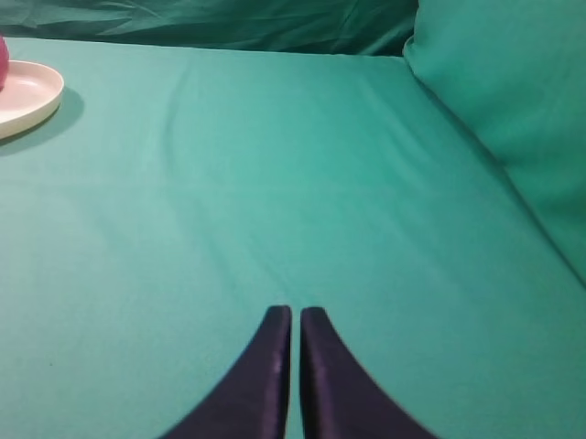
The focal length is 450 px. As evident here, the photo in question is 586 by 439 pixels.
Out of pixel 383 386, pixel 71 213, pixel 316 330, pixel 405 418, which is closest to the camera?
pixel 405 418

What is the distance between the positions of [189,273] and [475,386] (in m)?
0.188

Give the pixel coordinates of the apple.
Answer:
(3, 62)

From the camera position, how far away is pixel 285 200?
1.249 feet

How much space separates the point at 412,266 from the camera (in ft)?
1.053

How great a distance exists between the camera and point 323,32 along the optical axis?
74.1 centimetres

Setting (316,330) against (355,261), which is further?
(355,261)

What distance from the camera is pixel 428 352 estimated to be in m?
0.265

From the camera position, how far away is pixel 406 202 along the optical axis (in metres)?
0.383

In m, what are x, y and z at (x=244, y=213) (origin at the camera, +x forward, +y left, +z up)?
(0.365, 0.039, -0.001)

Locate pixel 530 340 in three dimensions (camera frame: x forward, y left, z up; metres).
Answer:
(0.274, -0.144, -0.077)

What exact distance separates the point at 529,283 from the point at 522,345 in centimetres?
5.8

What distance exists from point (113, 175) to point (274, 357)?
359mm

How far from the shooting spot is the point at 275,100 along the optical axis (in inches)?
21.40

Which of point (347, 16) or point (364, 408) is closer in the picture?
point (364, 408)

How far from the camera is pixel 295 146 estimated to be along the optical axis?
455mm

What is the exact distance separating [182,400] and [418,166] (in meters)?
0.296

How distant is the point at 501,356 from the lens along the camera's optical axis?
26.5cm
